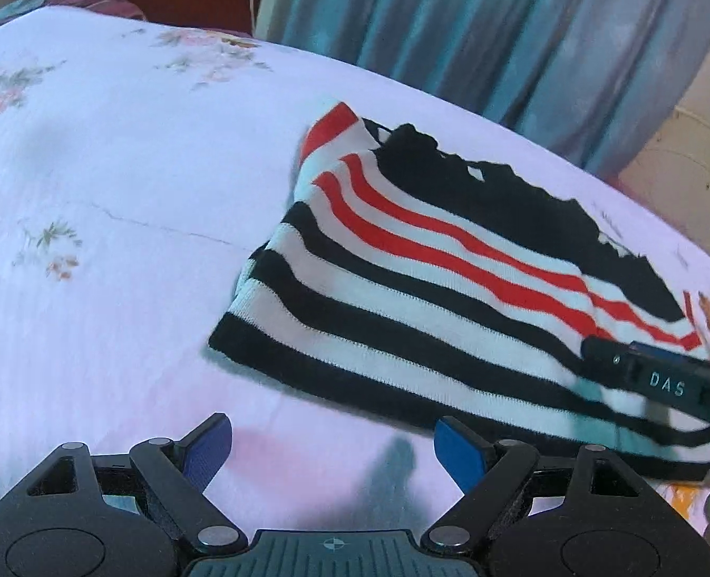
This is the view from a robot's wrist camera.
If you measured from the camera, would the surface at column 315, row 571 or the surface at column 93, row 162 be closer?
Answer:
the surface at column 315, row 571
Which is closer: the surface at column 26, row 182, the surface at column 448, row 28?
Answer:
the surface at column 26, row 182
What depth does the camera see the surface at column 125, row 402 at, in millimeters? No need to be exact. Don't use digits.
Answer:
one hundred twenty-one millimetres
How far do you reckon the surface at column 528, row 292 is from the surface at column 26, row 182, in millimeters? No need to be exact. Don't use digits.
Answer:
three hundred twenty-three millimetres
